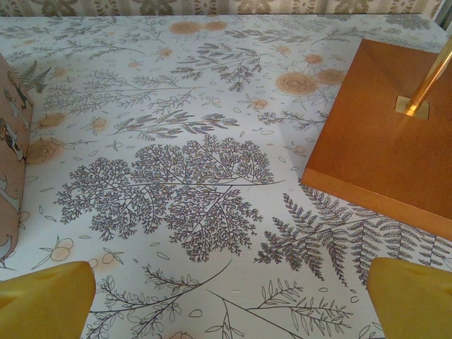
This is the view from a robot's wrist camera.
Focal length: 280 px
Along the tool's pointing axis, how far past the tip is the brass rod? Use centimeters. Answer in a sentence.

Only counting the approach direction, the brass rod is forward of the fingertip plane by 14.0 cm.

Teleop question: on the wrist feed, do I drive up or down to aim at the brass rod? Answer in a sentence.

In the wrist camera frame, the gripper points at the brass rod by going up.

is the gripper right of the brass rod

No.

